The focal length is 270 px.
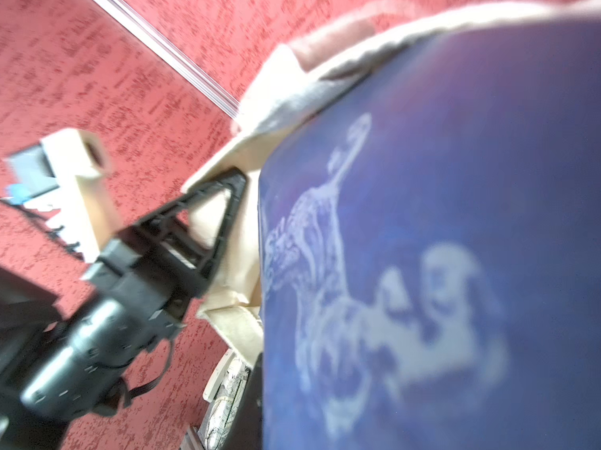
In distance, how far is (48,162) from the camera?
161 millimetres

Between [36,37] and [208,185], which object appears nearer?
[208,185]

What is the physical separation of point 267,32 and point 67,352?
0.596 meters

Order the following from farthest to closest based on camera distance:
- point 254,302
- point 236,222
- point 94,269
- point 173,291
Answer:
point 254,302, point 236,222, point 173,291, point 94,269

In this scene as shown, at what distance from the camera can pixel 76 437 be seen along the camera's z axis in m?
0.504

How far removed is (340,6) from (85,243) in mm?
515

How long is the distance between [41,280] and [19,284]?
456mm

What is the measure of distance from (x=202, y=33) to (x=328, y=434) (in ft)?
2.445

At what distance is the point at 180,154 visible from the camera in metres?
0.678

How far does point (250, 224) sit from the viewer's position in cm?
20.3

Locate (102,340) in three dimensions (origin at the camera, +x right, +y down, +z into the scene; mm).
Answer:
(-133, 72, 170)

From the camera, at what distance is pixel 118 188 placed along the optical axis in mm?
585

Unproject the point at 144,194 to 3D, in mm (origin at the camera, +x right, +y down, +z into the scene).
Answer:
(-378, -69, 617)

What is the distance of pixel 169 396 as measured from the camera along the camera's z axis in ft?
1.997

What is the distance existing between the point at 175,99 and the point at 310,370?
0.778 metres

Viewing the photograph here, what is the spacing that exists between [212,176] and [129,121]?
1.948ft

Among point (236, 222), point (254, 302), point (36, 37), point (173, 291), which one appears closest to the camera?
point (173, 291)

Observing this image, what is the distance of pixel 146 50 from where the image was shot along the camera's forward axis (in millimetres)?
651

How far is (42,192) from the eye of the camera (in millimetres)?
165

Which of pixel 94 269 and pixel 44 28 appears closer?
pixel 94 269

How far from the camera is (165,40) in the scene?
2.123 ft

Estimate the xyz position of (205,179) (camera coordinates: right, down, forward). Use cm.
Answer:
(-6.7, -3.0, 18.0)

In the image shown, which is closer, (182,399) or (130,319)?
(130,319)
